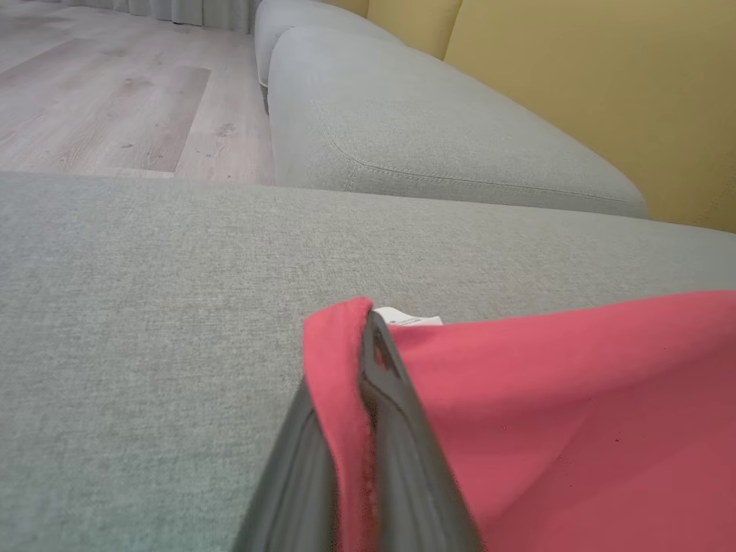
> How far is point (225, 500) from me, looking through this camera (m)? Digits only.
0.100
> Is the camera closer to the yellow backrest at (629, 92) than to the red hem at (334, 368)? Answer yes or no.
No.
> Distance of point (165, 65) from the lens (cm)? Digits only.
179.8
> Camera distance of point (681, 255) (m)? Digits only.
0.324
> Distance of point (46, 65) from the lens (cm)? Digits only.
145.5
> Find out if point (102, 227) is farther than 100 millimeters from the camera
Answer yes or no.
Yes.
